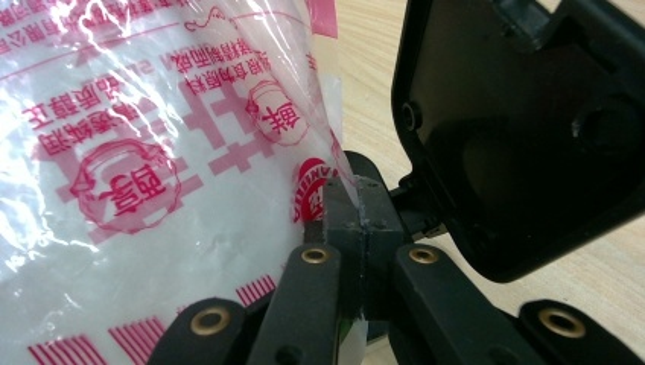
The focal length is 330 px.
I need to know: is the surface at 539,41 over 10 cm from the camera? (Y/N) N
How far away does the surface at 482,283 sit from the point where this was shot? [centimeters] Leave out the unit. 18.0
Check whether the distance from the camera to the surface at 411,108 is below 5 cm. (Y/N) N
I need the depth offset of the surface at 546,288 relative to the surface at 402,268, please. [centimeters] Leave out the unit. 10.4
